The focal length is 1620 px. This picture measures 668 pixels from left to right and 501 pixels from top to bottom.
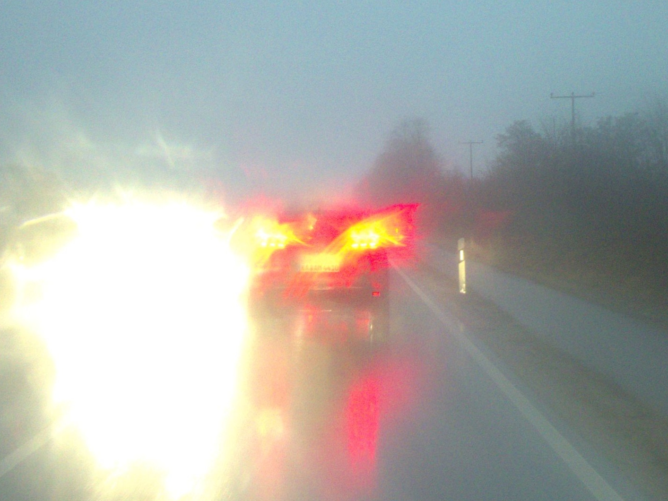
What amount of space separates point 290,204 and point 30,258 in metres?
13.5

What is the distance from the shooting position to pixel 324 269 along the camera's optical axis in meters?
18.8

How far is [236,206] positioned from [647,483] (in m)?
9.78

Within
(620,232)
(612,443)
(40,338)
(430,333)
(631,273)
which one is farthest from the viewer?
(620,232)

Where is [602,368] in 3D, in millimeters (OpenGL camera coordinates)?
(2856, -1248, -17216)

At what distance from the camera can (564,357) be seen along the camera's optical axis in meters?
18.7

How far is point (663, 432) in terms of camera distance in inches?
488

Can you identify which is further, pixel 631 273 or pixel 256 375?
pixel 631 273

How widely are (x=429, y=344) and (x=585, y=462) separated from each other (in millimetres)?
8787

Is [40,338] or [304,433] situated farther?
[40,338]

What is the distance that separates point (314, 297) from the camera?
18.8 m

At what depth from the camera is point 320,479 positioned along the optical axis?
1877 cm

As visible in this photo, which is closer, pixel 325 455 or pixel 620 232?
pixel 325 455

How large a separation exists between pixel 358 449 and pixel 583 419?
6.49 metres

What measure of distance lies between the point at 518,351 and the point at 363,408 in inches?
77.1

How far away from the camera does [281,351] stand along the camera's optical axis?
19.1 m

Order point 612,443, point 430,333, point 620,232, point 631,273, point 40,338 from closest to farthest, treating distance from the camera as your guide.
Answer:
1. point 612,443
2. point 430,333
3. point 40,338
4. point 631,273
5. point 620,232

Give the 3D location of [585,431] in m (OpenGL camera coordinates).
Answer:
(1.85, -1.32, -11.89)

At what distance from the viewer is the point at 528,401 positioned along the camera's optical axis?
13.3m

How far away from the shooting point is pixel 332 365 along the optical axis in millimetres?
19015

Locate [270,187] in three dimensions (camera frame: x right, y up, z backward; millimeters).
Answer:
(-733, 714, -18647)

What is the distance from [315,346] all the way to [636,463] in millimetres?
8423

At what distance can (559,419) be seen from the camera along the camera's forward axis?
1205 centimetres
